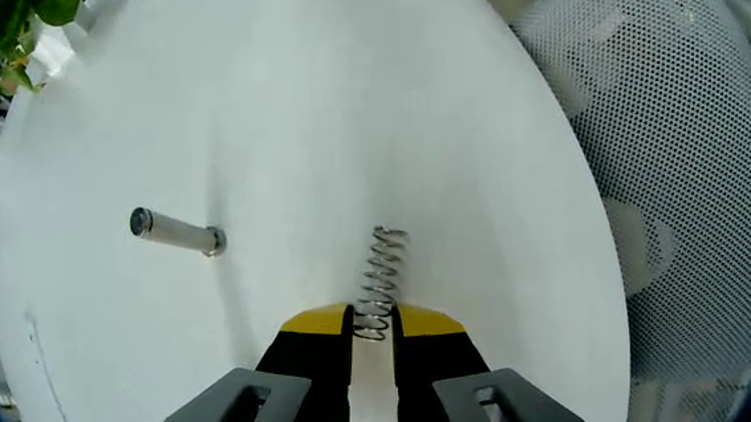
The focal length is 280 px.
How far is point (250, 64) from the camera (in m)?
0.167
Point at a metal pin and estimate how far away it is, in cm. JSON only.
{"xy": [149, 226], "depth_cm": 7.9}
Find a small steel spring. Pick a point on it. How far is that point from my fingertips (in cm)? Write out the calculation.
Where the fingertips would meet: at (375, 317), depth ≈ 11.6 cm
Small steel spring: at (373, 309), depth ≈ 11.9 cm
Forward = object depth − fingertip depth = 11.9 − 11.6 = 0.3 cm
Right of the fingertips ≈ -0.1 cm
Down from the fingertips ≈ -0.2 cm
Distance = √(forward² + right² + down²) = √(0.3² + (-0.1)² + (-0.2)²) = 0.4 cm
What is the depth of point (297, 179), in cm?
14.1
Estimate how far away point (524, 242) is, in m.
0.128
